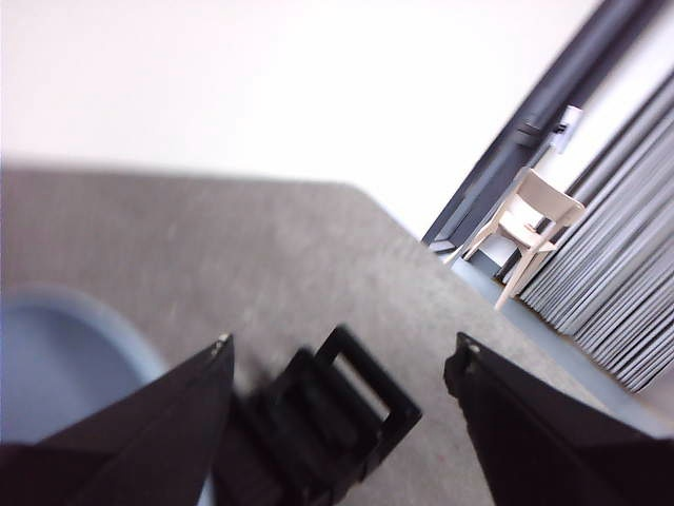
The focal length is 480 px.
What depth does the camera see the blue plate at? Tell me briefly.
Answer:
Looking through the camera, the blue plate is about 225 mm away.
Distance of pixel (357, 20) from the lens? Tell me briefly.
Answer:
Relative to the camera, pixel (357, 20) sits at a depth of 764 mm.
